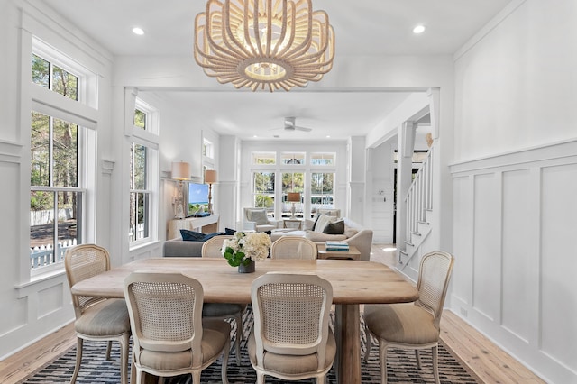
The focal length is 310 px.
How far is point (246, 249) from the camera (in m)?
2.176
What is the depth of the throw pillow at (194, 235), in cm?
383.2
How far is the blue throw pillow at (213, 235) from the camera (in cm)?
387.9
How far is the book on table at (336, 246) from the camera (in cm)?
427.9
